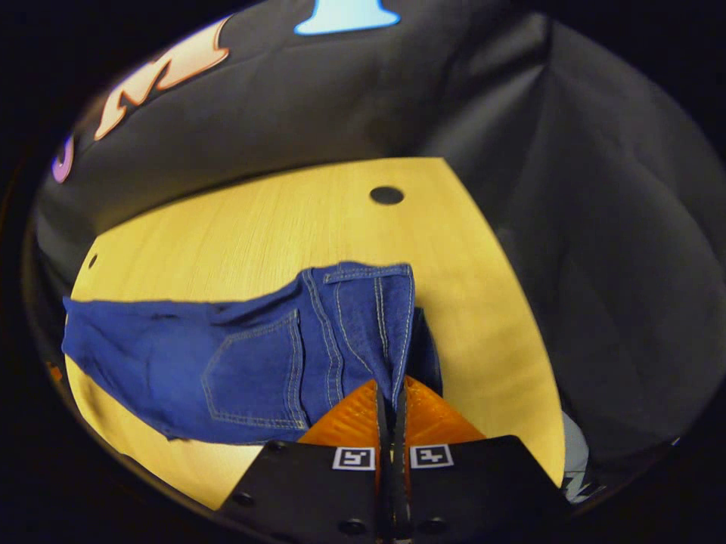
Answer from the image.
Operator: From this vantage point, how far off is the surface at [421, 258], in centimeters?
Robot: 22.0
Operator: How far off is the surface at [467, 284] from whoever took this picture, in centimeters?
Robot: 20.2
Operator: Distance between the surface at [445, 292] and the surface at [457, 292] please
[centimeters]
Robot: 1.0
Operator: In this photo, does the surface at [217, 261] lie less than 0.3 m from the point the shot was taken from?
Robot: Yes.
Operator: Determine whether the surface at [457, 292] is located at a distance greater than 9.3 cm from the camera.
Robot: Yes.
